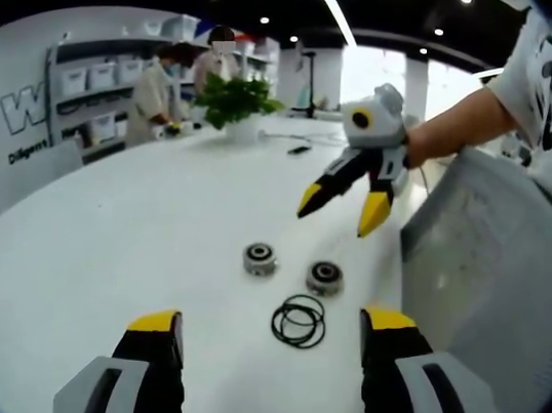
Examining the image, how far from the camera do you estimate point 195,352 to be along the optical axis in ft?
0.51

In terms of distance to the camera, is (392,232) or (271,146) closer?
(392,232)

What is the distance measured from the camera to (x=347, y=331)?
0.595 feet

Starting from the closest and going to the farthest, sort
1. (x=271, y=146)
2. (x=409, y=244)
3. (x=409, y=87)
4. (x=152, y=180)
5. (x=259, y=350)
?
1. (x=259, y=350)
2. (x=409, y=244)
3. (x=152, y=180)
4. (x=271, y=146)
5. (x=409, y=87)

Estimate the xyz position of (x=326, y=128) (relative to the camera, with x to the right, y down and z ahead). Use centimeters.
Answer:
(34.5, -52.8, 138.8)

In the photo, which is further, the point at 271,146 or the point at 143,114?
the point at 143,114

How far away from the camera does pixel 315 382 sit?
13.5cm

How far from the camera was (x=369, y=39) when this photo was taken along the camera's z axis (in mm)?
3576

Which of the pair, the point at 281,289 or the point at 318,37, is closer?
the point at 281,289

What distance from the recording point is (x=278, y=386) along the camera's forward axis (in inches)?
5.22

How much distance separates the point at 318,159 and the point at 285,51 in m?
4.71

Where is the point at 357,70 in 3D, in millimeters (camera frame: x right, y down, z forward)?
(1849, -3066, 3975)

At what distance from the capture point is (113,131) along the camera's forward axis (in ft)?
5.73

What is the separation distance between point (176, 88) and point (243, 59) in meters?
1.50

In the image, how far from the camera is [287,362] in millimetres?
154

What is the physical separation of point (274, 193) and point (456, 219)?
344 millimetres

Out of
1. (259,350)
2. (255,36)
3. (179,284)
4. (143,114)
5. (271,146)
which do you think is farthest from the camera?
(255,36)

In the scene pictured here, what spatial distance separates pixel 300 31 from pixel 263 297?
18.359ft

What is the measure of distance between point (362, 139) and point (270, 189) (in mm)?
248

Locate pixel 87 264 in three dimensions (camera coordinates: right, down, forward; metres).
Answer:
(-0.280, 0.085, 0.227)

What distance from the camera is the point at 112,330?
15.2 centimetres

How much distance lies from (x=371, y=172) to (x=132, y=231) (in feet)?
1.26

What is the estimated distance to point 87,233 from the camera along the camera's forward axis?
0.29 meters
